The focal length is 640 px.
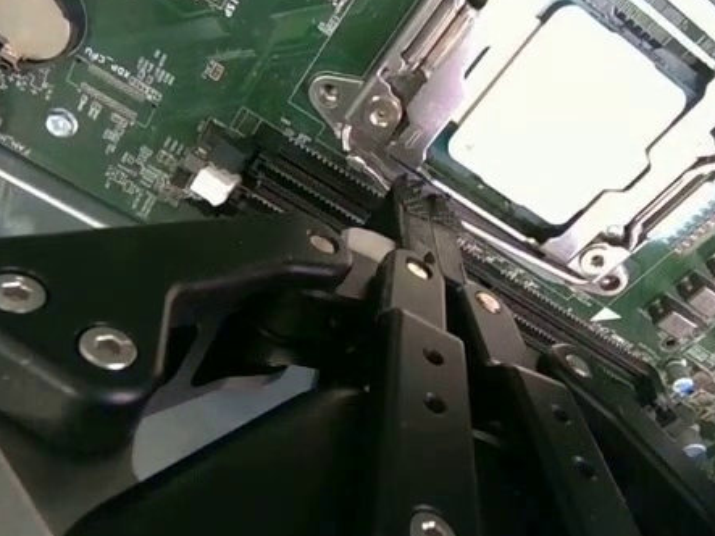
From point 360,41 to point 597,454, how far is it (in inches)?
4.02

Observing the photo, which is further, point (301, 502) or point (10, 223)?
point (10, 223)

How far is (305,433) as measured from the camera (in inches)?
3.06

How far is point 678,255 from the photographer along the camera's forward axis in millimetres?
172

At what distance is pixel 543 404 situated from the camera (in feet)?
0.306

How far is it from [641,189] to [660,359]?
6.6 cm

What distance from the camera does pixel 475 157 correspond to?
0.151 meters

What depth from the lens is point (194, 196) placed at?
0.519 feet

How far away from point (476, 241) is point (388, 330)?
85 mm

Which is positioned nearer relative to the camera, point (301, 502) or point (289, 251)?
point (301, 502)

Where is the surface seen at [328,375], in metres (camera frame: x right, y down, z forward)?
(-0.005, 0.018, 0.110)

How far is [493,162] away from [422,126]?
19mm

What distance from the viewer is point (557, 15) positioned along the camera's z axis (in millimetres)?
131

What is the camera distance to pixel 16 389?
2.63 inches

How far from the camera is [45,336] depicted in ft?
0.225

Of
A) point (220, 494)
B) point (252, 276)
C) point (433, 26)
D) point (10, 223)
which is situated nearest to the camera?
point (220, 494)

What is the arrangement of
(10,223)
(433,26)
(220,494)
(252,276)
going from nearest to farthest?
(220,494) < (252,276) < (433,26) < (10,223)

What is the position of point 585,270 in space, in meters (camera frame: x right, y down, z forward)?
(0.061, 0.001, 0.171)

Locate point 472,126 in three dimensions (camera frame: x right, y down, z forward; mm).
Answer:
(26, -33, 147)

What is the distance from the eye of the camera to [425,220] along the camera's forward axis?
0.145 meters

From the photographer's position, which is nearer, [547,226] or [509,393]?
[509,393]

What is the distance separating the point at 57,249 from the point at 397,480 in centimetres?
5.0

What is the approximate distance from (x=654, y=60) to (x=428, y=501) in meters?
0.114
